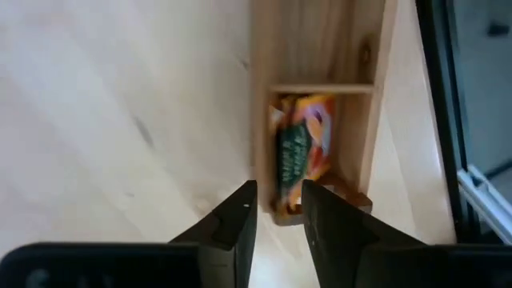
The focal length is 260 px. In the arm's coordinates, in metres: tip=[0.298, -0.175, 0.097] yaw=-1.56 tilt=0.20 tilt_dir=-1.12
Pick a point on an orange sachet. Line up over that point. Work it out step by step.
Orange sachet: pixel (306, 150)
Going straight down, the gripper lands at: (261, 158)
Offset right in the image ≈ 0.027 m
Offset up in the image ≈ 0.004 m
Image right, in the arm's axes = (cos(yaw), sin(yaw)) = (cos(-1.56), sin(-1.56)) = (0.011, -1.000)
Image up, in the arm's axes = (-sin(yaw), cos(yaw)) = (1.000, 0.011)
Move = offset right × image right + offset up × image up = 0.027 × (0.011, -1.000) + 0.004 × (1.000, 0.011) = (0.004, -0.027) m
Goal = tip + move = (0.298, -0.175) + (0.004, -0.027) = (0.302, -0.202) m
Length of the move = √(0.004² + (-0.027)²) = 0.027 m
Lined up before the move (within 0.02 m)? 0.027 ≥ 0.02, so no
